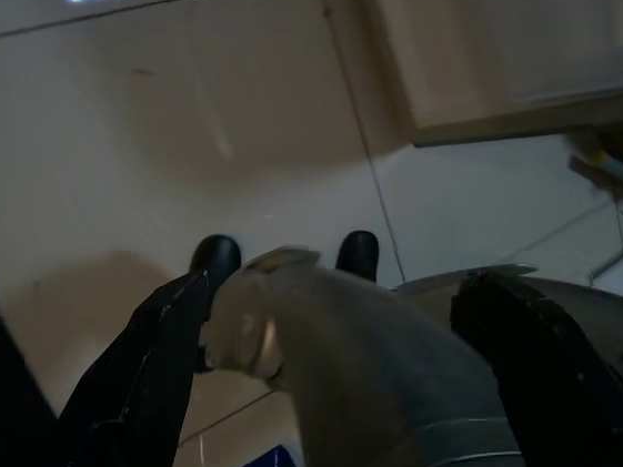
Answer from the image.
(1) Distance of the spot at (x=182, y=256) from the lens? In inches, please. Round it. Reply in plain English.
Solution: From where the picture was taken, the spot at (x=182, y=256) is about 25 inches away.
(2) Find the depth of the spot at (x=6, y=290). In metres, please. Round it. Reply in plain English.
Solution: The camera is separated from the spot at (x=6, y=290) by 0.56 metres.
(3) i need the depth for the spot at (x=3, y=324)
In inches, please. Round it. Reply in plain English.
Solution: The spot at (x=3, y=324) lies at roughly 22 inches from the camera.
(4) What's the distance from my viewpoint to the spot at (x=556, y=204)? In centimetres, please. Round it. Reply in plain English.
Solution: The distance from the camera to the spot at (x=556, y=204) is 91 centimetres.
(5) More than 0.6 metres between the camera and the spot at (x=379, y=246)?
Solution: yes
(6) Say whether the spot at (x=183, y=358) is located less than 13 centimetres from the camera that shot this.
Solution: yes
